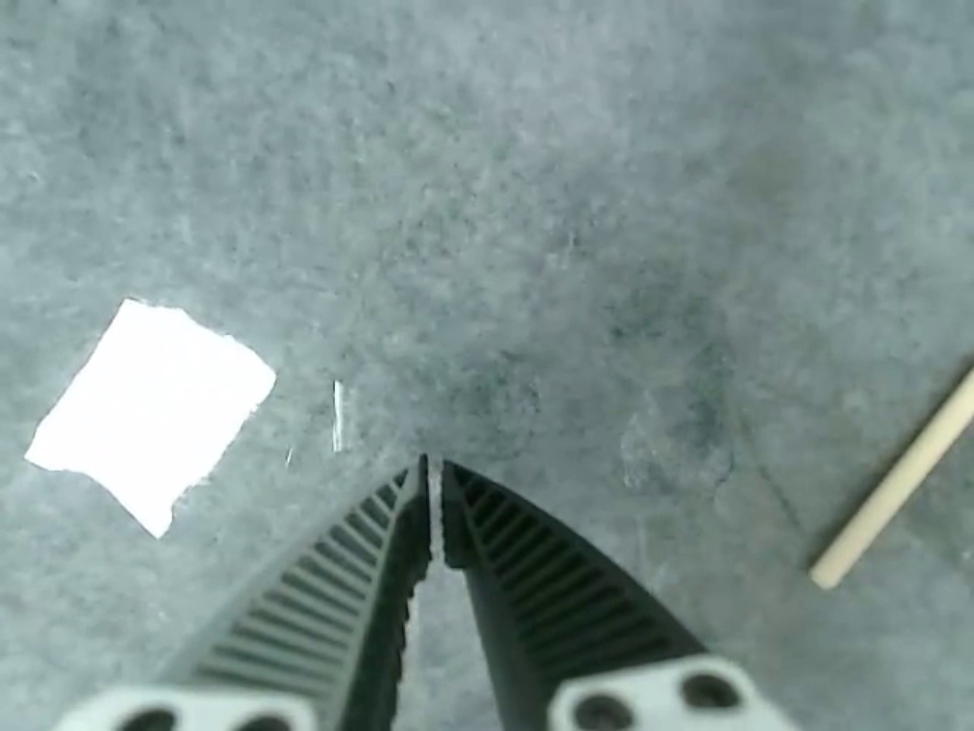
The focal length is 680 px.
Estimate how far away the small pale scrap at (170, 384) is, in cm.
14.1
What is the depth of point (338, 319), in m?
0.14
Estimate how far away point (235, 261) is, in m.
0.13
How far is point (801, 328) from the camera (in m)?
0.15
